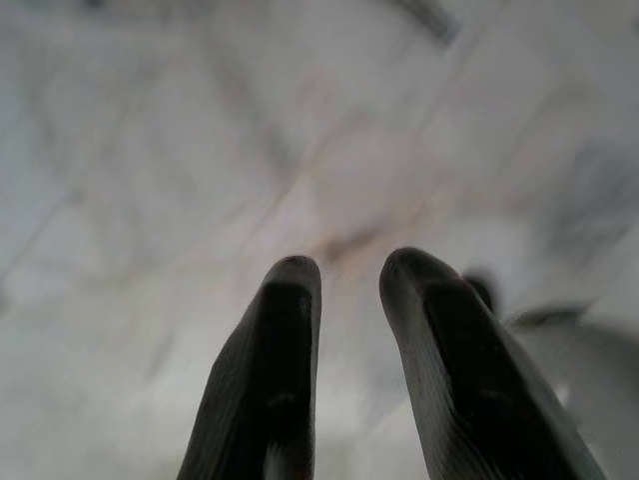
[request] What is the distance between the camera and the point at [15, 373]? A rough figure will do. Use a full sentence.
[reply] Seen from the camera, the point at [15, 373] lies at a depth of 31 inches.
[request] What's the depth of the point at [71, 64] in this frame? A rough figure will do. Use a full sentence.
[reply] The range from the camera to the point at [71, 64] is 32 inches.
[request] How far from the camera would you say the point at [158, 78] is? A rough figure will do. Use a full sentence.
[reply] From the lens, the point at [158, 78] is about 31 inches away.
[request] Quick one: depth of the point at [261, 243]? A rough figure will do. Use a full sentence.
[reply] Looking through the camera, the point at [261, 243] is about 28 inches away.
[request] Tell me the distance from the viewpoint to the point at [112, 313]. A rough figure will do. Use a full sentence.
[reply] The point at [112, 313] is at a depth of 30 inches.
